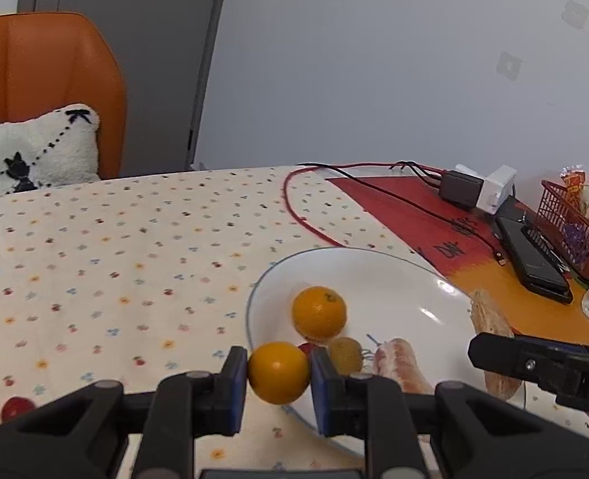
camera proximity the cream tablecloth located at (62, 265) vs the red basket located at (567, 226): The cream tablecloth.
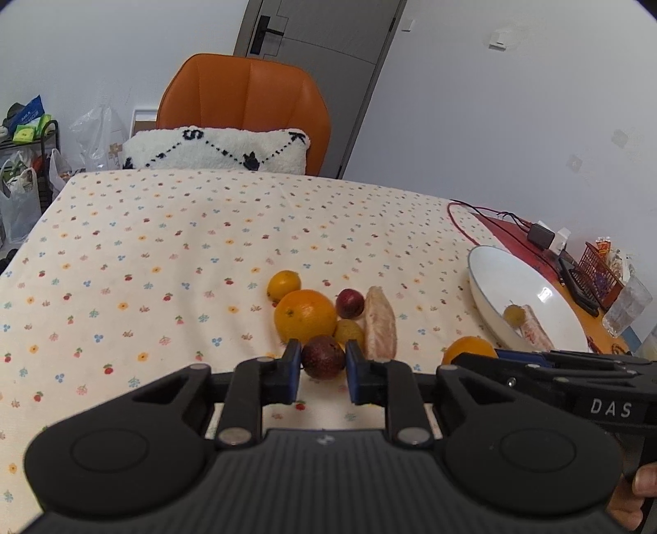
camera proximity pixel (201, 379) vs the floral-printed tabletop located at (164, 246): Pixel (201, 379).
